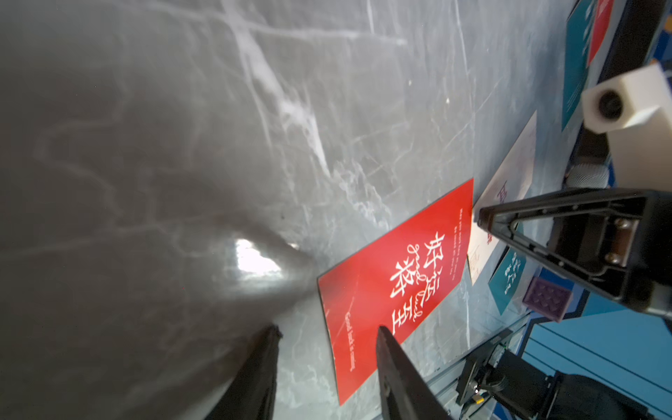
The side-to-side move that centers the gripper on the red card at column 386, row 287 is 3.3 cm to the right.
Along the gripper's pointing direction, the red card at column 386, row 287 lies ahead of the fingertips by 4.0 cm.
